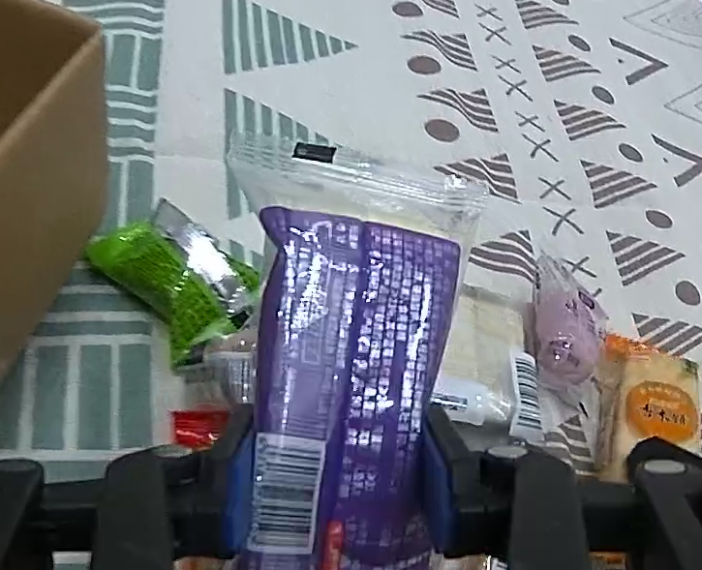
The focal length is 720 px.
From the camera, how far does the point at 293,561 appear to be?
12.4 centimetres

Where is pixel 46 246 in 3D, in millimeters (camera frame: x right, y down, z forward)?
(-84, -10, 187)

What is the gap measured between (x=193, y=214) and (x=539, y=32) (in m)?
0.26

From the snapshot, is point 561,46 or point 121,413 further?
point 561,46

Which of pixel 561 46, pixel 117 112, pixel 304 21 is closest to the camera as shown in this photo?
pixel 117 112

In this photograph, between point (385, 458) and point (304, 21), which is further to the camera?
point (304, 21)

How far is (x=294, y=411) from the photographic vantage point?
131 mm

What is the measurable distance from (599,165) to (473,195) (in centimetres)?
9.2

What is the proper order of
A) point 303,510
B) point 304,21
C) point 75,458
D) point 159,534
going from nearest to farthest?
point 159,534 → point 303,510 → point 75,458 → point 304,21

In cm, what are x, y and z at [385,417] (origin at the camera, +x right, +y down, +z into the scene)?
(0.6, 2.5, 13.3)

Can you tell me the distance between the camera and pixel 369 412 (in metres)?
0.13

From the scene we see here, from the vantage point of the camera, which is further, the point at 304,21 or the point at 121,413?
the point at 304,21

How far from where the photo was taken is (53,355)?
0.22 meters

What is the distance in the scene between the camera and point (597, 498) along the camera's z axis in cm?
9.3

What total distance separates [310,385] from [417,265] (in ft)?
0.10

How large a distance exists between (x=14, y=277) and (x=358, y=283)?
0.310ft

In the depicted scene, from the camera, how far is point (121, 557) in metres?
0.07

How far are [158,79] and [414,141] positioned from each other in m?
0.12

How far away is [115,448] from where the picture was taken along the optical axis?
0.21 meters

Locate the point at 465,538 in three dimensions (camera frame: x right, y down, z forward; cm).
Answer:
(1.7, 3.7, 10.0)

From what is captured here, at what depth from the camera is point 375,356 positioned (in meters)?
0.14

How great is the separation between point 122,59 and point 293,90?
0.08 metres

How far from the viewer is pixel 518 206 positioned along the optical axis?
0.33 meters
